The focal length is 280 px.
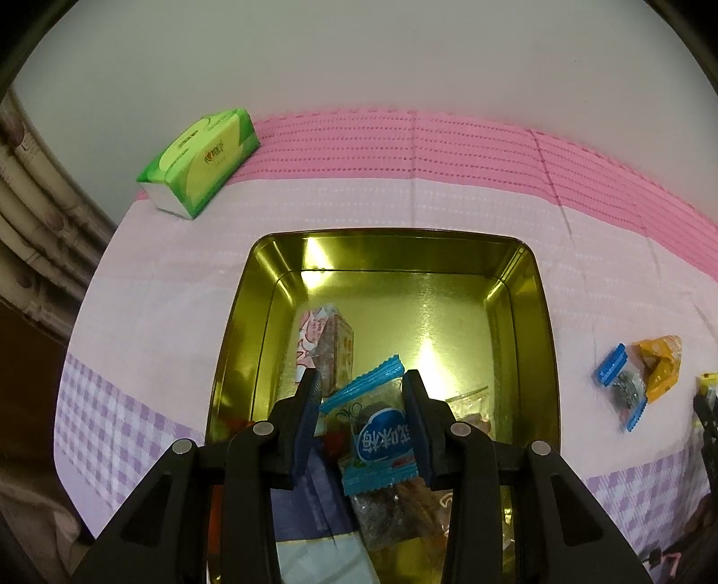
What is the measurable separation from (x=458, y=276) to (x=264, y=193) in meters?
0.20

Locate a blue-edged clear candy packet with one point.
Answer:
(379, 438)

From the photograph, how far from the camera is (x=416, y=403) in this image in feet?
0.30

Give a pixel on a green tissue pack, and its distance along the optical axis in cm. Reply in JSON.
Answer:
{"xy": [202, 162], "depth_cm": 22.6}

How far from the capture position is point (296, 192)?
242mm

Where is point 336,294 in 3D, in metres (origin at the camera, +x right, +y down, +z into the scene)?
(-0.016, -0.007, 0.189)

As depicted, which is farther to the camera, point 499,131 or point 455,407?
point 499,131

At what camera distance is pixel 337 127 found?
11.27 inches

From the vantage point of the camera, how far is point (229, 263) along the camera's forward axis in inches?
8.46

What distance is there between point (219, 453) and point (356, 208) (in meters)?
0.20

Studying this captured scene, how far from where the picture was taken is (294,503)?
0.11m

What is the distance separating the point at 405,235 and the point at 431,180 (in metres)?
0.11

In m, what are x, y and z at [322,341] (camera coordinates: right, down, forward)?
(-0.020, 0.020, 0.147)

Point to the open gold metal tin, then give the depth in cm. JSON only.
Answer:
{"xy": [534, 315], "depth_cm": 13.3}

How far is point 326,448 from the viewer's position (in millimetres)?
123

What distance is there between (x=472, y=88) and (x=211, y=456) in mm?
390

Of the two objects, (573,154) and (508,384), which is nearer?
(508,384)

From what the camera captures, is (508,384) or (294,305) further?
(294,305)

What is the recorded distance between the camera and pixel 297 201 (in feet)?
0.78

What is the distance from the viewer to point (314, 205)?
9.12 inches
